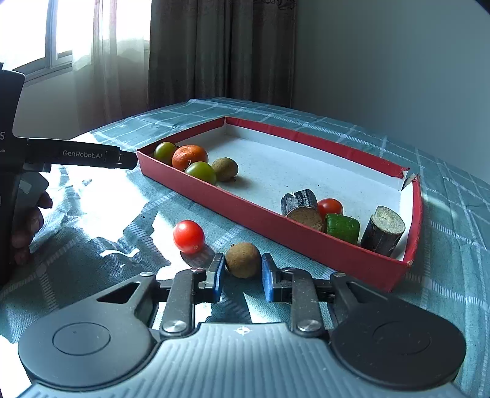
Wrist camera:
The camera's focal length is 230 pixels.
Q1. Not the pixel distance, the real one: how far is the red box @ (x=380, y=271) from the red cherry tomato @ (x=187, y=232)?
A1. 0.145 metres

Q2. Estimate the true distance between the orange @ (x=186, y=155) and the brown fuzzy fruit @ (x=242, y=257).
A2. 0.161 metres

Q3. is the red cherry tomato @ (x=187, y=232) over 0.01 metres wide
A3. Yes

